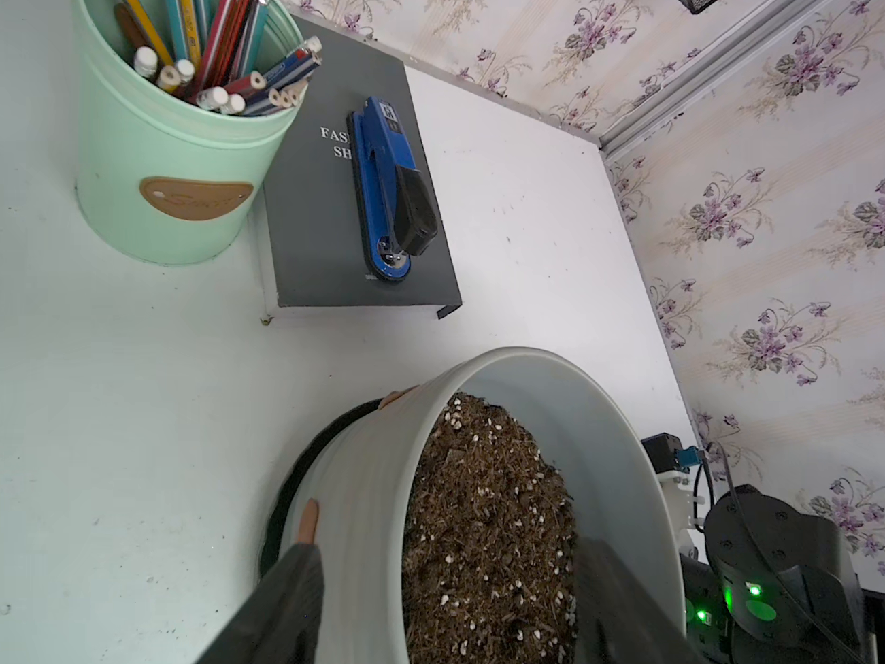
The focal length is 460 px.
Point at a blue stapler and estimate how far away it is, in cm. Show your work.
Position in the image: (395, 200)
Edge pixels: (384, 101), (406, 274)
Apparent size = sqrt((406 - 384)^2 + (274 - 101)^2) = 174 px
Physical size ≈ 14.3 cm
Distance from the camera = focal length * physical size / apparent size = 460 * 14.3 / 174 = 37.8 cm
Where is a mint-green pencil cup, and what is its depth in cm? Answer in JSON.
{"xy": [173, 163], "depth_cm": 23.2}
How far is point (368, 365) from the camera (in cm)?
38.8
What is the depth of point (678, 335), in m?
0.800
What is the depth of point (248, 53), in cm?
26.2
